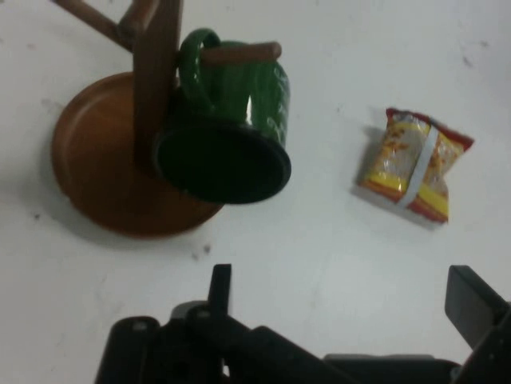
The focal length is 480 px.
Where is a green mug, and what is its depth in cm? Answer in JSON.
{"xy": [219, 150], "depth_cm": 33.8}
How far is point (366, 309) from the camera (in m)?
0.40
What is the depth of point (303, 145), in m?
0.45
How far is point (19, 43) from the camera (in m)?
0.42
